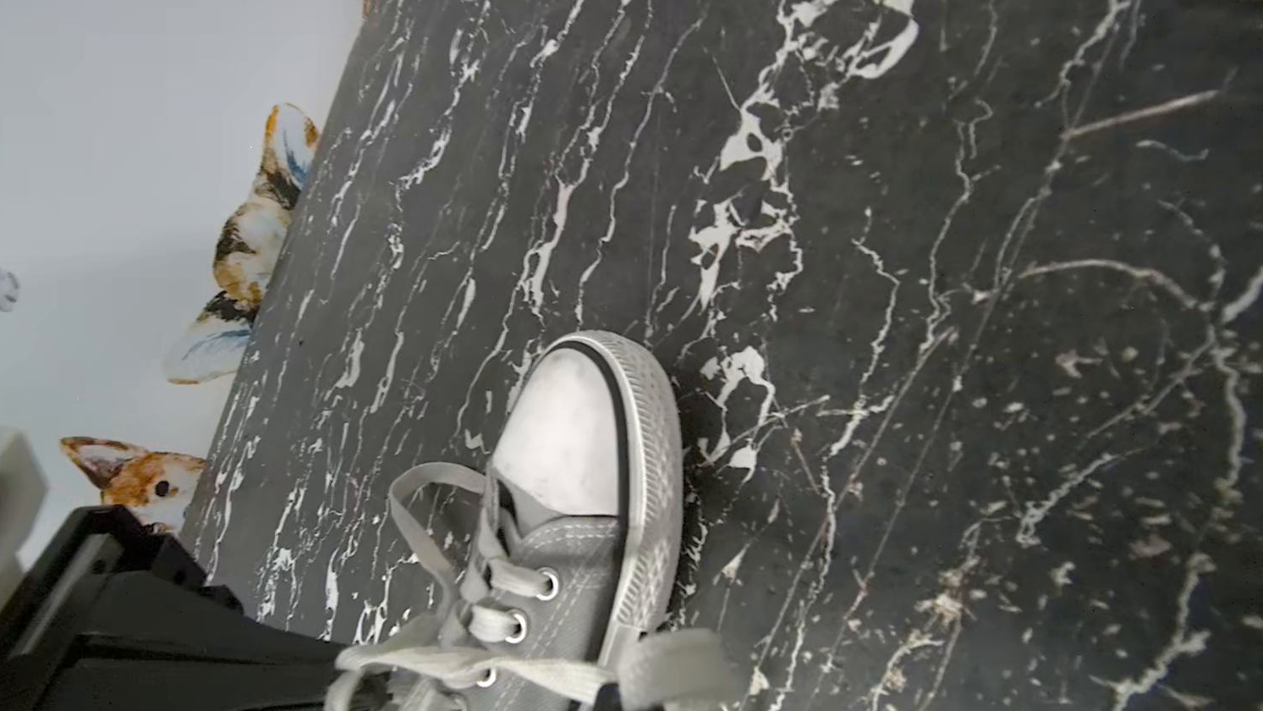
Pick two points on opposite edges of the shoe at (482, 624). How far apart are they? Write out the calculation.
True size: about 10.7 cm
Edge pixels: (340, 655), (672, 584)
Size in pixels = sqrt((672 - 340)^2 + (655 - 584)^2) = 340 px
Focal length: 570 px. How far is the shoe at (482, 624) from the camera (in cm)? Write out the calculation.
Depth = focal length * true size / size in pixels = 570 * 10.7 / 340 = 17.9 cm
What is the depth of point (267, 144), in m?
0.59
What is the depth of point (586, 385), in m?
0.19
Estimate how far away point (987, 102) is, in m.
0.17
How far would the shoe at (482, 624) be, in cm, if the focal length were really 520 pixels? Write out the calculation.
Depth = focal length * true size / size in pixels = 520 * 10.7 / 340 = 16.4 cm
